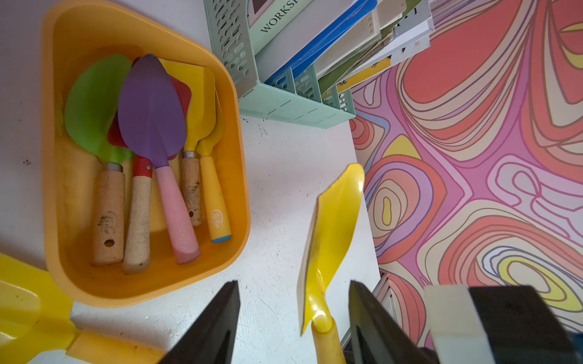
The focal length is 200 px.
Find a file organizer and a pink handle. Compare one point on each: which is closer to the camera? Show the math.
File organizer: at (288, 100), depth ≈ 33.9 cm
Pink handle: at (181, 230), depth ≈ 21.9 cm
Depths: 21.9 < 33.9
Closer to the camera: pink handle
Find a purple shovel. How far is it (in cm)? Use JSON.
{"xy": [152, 124], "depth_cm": 21.9}
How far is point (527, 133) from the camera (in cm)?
48.9
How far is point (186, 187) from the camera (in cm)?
24.5
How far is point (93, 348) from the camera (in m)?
0.172
